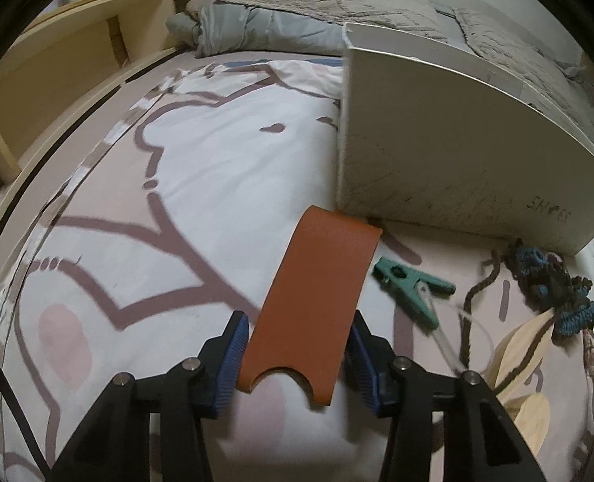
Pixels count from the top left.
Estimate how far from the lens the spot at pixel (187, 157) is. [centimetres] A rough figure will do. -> The spot at pixel (187, 157) sits about 19cm away.
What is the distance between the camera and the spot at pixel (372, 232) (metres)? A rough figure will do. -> Roughly 0.12m from the viewpoint.
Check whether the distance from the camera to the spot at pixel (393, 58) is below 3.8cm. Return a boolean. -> false
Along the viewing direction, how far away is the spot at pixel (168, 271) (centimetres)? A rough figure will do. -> Around 13cm.
